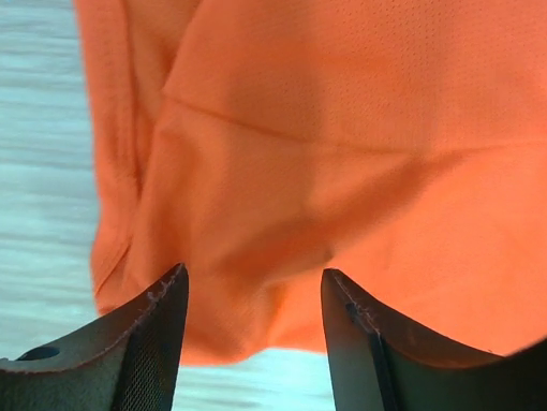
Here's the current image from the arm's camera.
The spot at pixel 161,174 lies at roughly 14.9 cm from the camera.
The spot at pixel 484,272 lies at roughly 16.3 cm from the camera.
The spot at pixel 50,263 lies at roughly 17.6 cm from the camera.
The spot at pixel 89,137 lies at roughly 14.7 cm from the camera.
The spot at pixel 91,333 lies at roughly 8.6 cm from the camera.
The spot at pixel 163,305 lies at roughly 10.9 cm from the camera.
